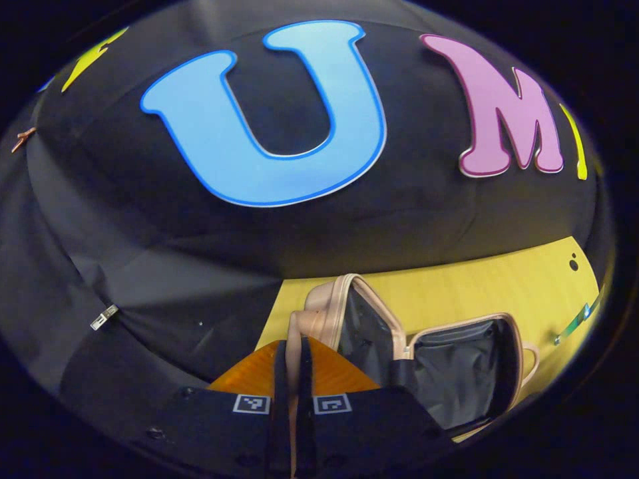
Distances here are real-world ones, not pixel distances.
Operator: I want to know how far the spot at pixel (150, 142) is from the spot at pixel (237, 232).
Robot: 10.1in
Operator: What's the range from the camera to the spot at pixel (150, 142)?
Robot: 8.7in
Operator: I need to know which is nearer the camera, the spot at pixel (324, 130) or the spot at pixel (237, 232).
Robot: the spot at pixel (324, 130)
Operator: Depth check: which is nearer the camera, the spot at pixel (317, 207) or the spot at pixel (445, 255)?
Robot: the spot at pixel (317, 207)
